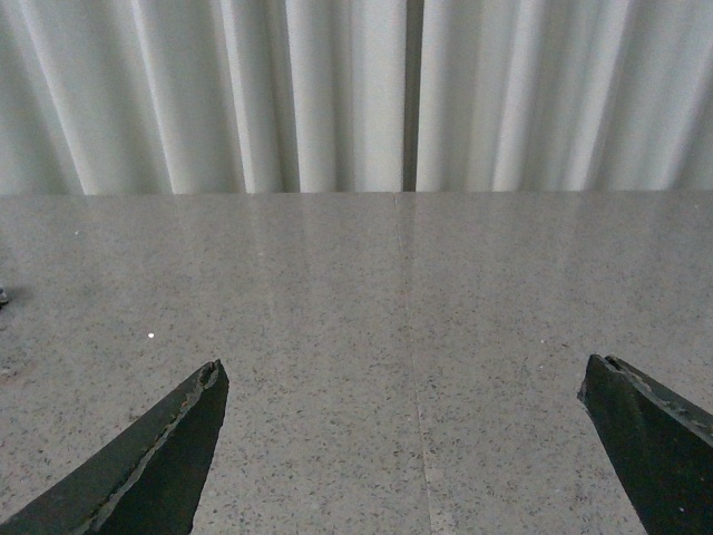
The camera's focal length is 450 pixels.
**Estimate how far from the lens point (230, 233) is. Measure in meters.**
Looks like 0.544 meters.

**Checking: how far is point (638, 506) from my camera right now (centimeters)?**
I'd estimate 8.5 centimeters.

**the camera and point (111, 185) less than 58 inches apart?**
yes

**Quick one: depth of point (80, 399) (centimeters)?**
Somewhere near 31.0 centimeters.

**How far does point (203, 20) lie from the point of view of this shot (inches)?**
22.7 inches or so.

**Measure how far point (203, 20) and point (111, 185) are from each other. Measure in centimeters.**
Somewhere around 28.3 centimeters.

